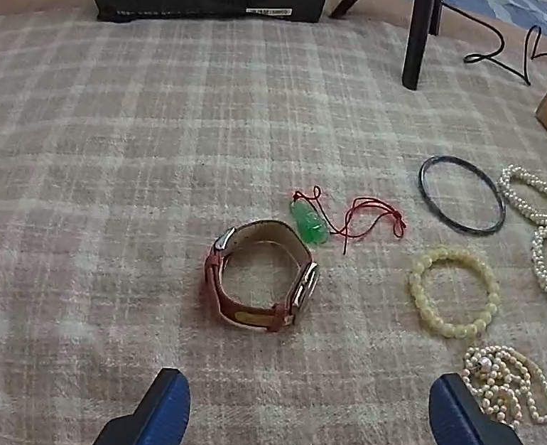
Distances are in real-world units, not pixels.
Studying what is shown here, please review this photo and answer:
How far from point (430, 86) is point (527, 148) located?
106mm

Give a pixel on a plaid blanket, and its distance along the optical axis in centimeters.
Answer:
(54,215), 24.0 centimeters

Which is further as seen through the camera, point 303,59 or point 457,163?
point 303,59

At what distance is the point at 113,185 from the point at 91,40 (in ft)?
0.641

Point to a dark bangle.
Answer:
(460, 194)

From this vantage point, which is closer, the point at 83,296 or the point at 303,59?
the point at 83,296

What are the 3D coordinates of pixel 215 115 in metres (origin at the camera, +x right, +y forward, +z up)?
(-0.042, 0.309, 0.077)

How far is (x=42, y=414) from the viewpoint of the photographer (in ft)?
0.566

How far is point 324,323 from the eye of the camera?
0.725 feet

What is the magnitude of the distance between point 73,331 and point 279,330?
106 millimetres

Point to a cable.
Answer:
(503,43)

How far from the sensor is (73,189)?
25.4 cm

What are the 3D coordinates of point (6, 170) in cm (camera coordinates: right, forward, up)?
(-18.1, 25.7, 3.9)

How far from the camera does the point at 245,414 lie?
18.7 cm

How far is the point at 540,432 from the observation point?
0.623 ft

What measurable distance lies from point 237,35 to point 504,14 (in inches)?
19.38

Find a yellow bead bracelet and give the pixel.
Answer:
(453, 293)

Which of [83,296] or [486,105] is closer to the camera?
[83,296]

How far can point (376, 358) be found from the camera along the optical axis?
211 mm

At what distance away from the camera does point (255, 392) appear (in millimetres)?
193

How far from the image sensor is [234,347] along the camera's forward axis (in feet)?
0.678

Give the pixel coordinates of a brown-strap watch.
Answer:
(260,279)
